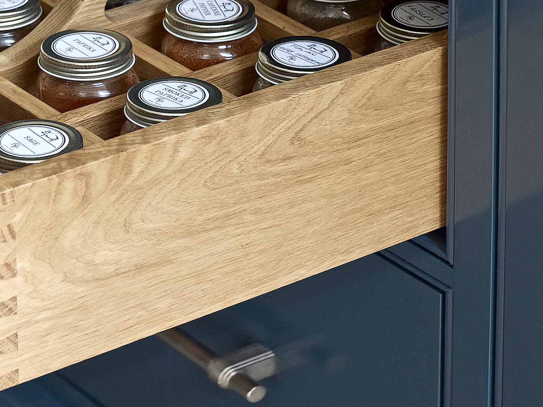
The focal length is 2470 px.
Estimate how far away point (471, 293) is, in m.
1.377
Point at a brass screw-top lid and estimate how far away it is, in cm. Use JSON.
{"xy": [168, 99], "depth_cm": 135.5}
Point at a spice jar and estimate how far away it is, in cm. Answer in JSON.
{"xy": [296, 59], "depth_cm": 138.4}
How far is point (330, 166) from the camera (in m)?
1.322
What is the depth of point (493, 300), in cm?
136.5
